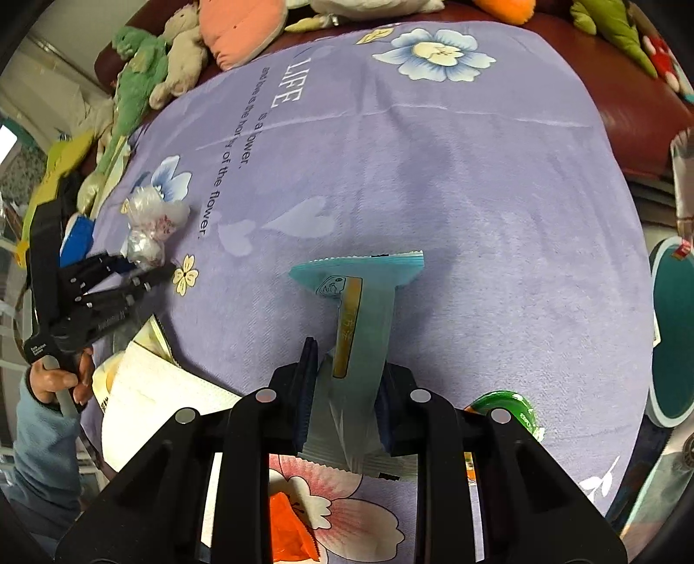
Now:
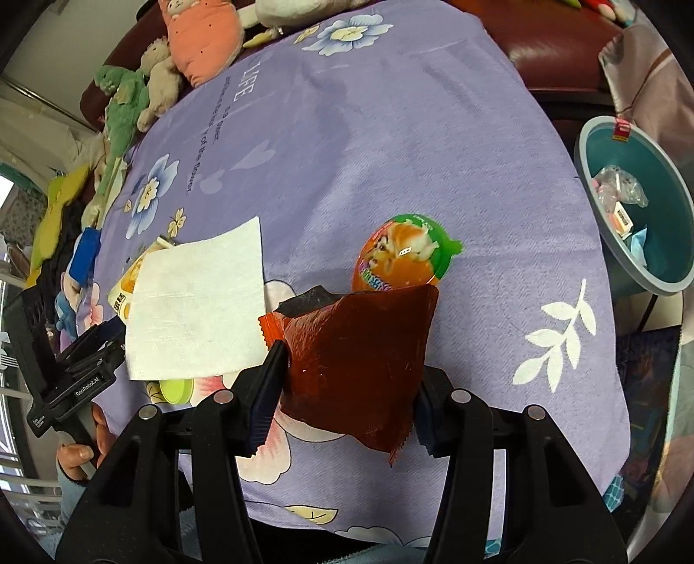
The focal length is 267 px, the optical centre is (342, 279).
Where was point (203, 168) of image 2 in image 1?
[223, 203]
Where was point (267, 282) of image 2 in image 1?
hidden
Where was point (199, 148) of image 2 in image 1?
[219, 167]
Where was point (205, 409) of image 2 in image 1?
on the gripper
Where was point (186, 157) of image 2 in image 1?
[201, 173]
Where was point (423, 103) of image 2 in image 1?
[547, 220]
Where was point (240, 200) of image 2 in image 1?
[280, 288]
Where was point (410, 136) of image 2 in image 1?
[530, 274]
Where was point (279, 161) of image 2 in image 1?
[342, 246]
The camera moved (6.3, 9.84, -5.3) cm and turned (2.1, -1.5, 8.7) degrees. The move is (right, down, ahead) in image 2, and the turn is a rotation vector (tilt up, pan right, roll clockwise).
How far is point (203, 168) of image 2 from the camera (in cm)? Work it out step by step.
In image 1: (223, 203)
Lens distortion: too large to triangulate
Estimated depth ≈ 29.2 cm
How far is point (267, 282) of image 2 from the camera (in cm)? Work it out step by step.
In image 1: hidden, so can't triangulate
Estimated depth ≈ 20.2 cm
